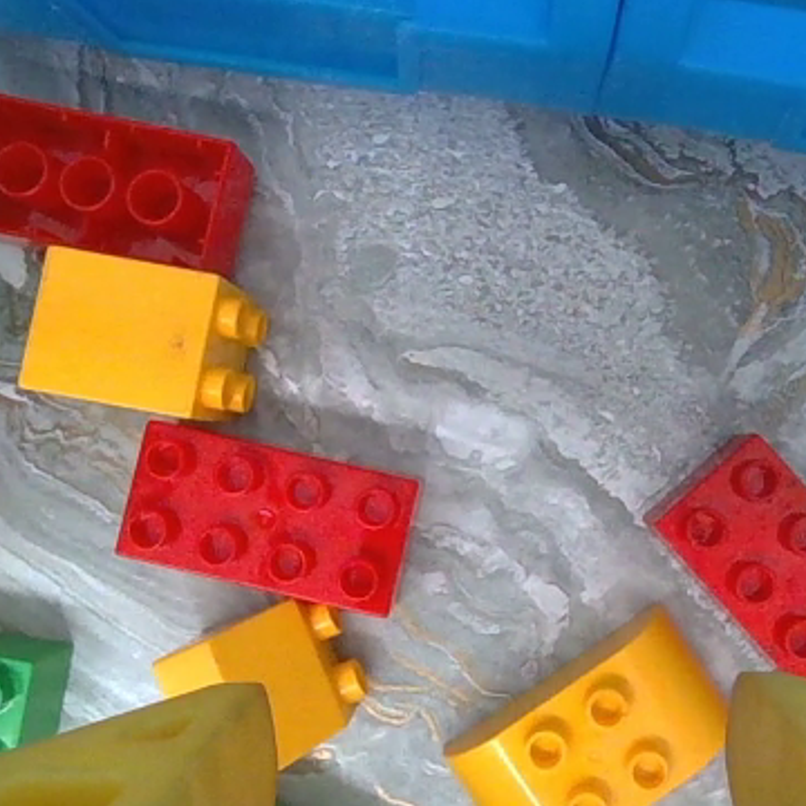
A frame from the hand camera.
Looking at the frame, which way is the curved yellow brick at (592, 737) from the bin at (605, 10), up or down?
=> Down
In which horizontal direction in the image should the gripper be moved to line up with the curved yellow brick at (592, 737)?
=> Right
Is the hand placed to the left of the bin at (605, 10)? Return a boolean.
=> True
